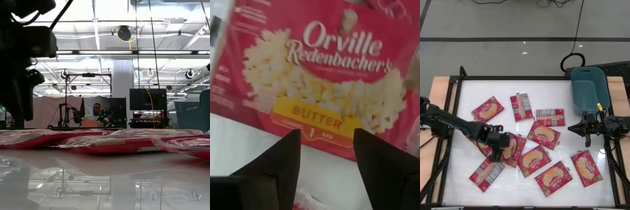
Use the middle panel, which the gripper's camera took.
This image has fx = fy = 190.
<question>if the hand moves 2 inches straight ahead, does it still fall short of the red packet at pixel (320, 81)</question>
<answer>no</answer>
